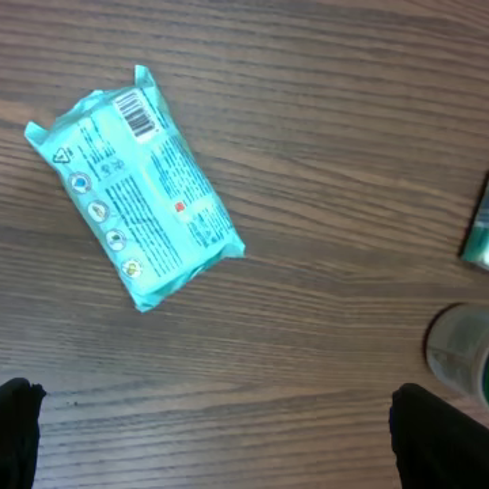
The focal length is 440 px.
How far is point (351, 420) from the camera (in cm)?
34.2
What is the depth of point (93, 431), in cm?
29.4
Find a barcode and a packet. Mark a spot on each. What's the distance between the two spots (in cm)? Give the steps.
Barcode: pixel (131, 103), depth ≈ 25.2 cm
Packet: pixel (113, 148), depth ≈ 25.4 cm
Gap in the image plane ≈ 2.7 cm
Depth gap = 25.4 - 25.2 = 0.2 cm
Distance = sqrt(gap in the image plane^2 + depth gap^2) = sqrt(2.7^2 + 0.2^2) = 2.7 cm
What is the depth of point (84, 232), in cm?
27.5
